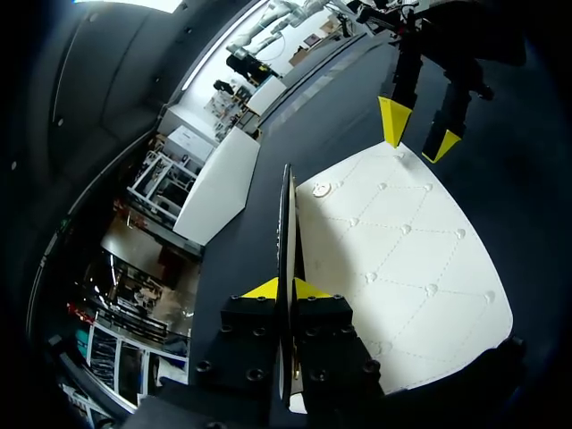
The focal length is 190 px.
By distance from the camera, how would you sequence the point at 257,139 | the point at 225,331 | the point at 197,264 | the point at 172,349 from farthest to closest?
1. the point at 197,264
2. the point at 172,349
3. the point at 257,139
4. the point at 225,331

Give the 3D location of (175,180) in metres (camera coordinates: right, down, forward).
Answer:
(-2.357, -0.679, 3.525)

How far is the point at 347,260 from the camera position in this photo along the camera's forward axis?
0.128 m

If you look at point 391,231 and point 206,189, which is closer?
point 391,231

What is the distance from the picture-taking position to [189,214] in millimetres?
564

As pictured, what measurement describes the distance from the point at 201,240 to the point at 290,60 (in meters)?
4.816

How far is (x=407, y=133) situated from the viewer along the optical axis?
217mm

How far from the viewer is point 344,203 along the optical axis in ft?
0.525

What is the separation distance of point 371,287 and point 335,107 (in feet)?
1.543

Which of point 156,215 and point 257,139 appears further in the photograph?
point 156,215

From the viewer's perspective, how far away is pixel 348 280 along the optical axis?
118 mm

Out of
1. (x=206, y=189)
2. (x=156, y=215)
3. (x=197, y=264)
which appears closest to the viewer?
(x=206, y=189)

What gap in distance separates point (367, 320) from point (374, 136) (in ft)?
0.914

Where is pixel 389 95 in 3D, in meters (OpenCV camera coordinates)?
(0.080, -0.091, 0.110)

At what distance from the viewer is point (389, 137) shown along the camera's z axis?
0.429 ft

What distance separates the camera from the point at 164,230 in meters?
2.940

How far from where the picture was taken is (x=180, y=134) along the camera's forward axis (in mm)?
4041

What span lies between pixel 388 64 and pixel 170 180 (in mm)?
4090

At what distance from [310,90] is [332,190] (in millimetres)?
750

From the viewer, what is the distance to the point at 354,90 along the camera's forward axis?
1.331ft

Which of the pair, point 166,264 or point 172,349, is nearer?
point 172,349

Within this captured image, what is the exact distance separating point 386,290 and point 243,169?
23.52 inches

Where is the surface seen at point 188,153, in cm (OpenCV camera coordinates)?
(-238.1, -145.0, 402.1)
